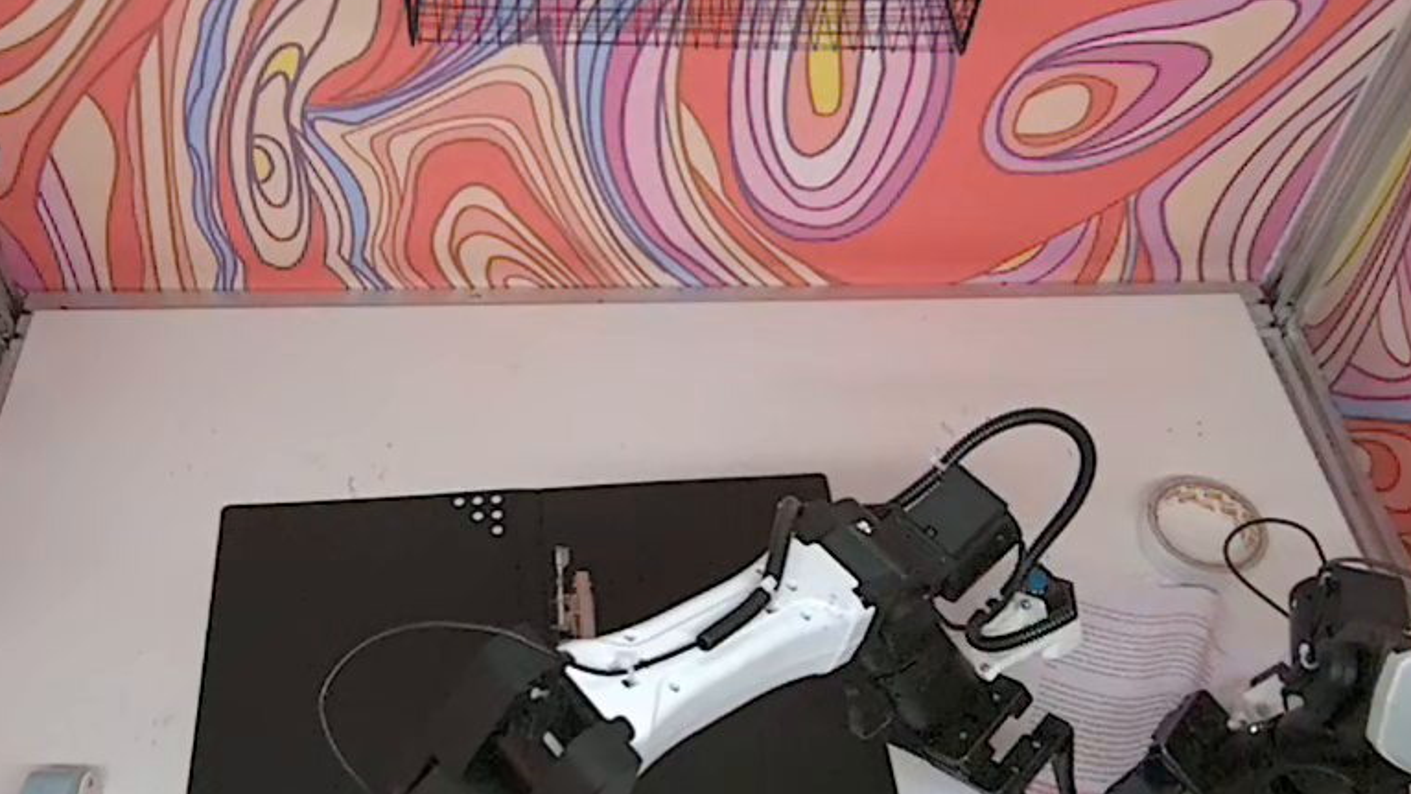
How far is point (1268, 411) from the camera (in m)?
1.178
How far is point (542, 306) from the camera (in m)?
1.266
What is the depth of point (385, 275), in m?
1.268
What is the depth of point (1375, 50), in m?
1.102
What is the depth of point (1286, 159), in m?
1.187
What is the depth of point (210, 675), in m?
0.988
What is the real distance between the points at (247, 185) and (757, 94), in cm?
45.0
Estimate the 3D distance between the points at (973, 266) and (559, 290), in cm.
39.2
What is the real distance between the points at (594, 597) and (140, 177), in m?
0.548
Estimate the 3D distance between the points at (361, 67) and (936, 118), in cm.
48.6
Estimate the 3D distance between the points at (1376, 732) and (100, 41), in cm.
99.2
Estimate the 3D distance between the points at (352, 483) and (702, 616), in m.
0.501
